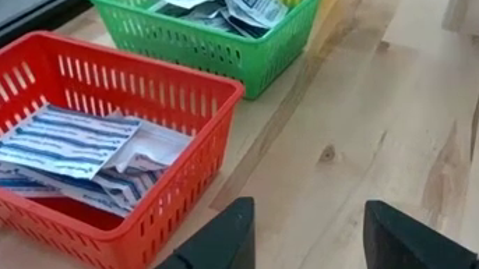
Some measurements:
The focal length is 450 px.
Measured from the gripper's fingertips, the farther of the white printed packet at (64, 141) and the red basket at (62, 71) is the red basket.
In image terms, the vertical direction the green basket at (247, 59) must move to reach the white printed packet at (64, 141) is down.
Which way the green basket at (247, 59) moves to reach the red basket at (62, 71), left or right in the image: left.
